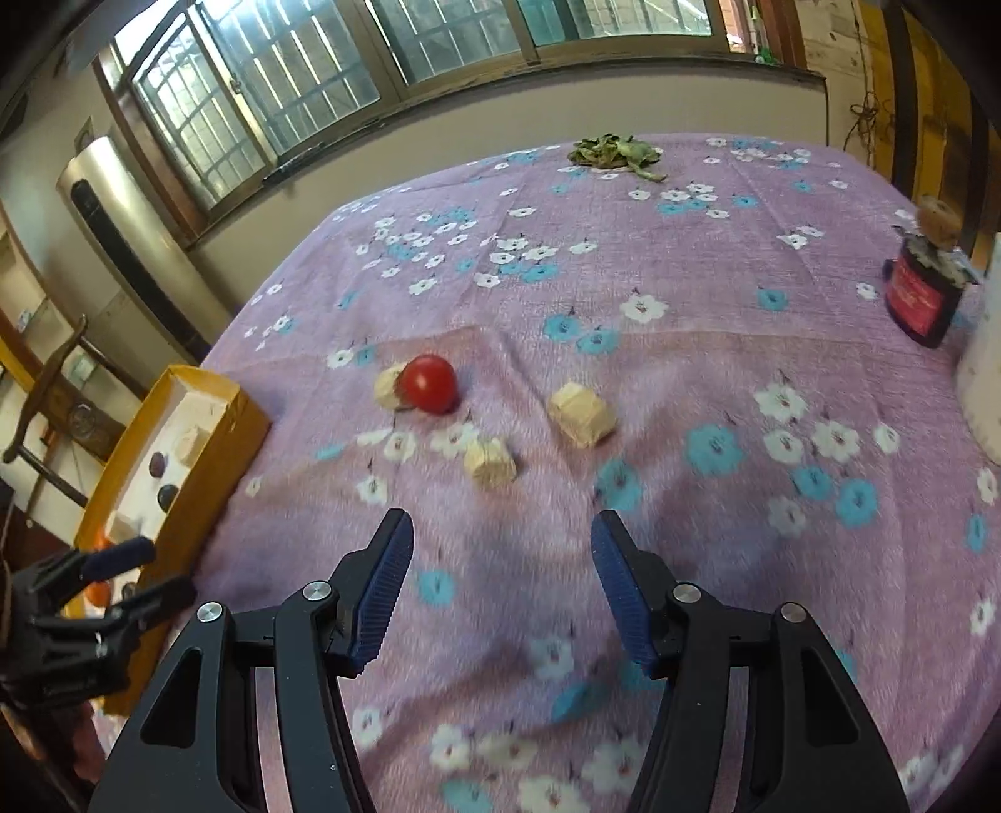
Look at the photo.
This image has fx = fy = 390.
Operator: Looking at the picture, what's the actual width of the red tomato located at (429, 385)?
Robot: My estimate is 3.2 centimetres.
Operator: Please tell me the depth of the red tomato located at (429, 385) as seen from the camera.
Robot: Depth: 19.1 centimetres.
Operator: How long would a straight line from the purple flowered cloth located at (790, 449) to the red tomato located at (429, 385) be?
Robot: Close to 17.5 centimetres.
